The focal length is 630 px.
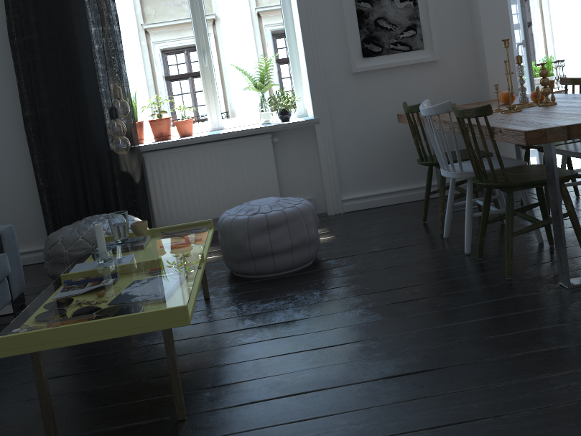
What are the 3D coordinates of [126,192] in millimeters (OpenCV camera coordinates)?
(-1229, -196, 4758)

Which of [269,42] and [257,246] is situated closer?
[257,246]

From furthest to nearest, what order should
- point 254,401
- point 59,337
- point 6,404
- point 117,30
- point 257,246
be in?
point 117,30 > point 257,246 > point 6,404 > point 254,401 > point 59,337

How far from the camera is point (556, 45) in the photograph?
13.1m

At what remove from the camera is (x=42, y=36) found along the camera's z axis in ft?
14.7

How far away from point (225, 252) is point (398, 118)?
179 cm

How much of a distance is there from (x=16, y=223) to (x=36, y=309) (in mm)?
5634

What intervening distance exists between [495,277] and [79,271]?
7478mm

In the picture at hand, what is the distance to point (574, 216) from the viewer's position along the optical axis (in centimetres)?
300

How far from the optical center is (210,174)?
4919 millimetres

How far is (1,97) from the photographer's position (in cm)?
468

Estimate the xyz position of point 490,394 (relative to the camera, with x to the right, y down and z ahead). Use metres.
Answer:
(0.62, 0.54, 2.04)

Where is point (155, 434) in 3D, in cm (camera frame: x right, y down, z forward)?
(-43, 68, 214)

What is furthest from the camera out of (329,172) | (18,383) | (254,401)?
(329,172)

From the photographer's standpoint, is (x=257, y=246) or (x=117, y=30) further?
(x=117, y=30)

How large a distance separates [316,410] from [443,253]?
5.48 feet

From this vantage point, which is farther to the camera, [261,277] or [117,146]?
[261,277]

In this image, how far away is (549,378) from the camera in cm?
208

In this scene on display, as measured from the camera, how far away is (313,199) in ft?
16.7

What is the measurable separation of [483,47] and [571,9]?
392 inches

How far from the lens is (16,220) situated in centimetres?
487

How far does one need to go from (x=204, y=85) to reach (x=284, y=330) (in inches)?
116

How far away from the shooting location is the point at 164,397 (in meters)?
2.38
